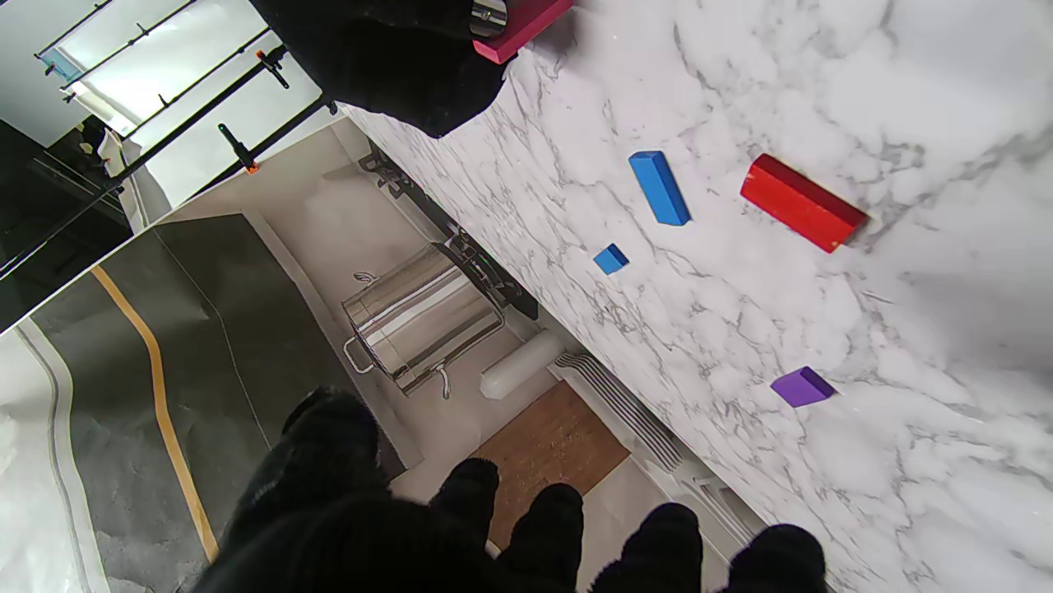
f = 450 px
**Down or up in the picture: which way must the small purple plastic domino located at x=802, y=388 go to end up at the red domino located at x=780, y=190?
[A] up
[B] down**
[A]

**Relative to where the blue domino located at x=648, y=163 is in the frame, is the small purple plastic domino located at x=802, y=388 up or down?
[A] down
[B] up**
[A]

**Is the red domino located at x=780, y=190 more than 40 millimeters wide?
[A] No
[B] Yes**
[A]

**What is the depth of the small purple plastic domino located at x=802, y=388 relative to the red domino located at x=780, y=190, as seen from the camera: closer or farther?
[A] closer
[B] farther**
[B]

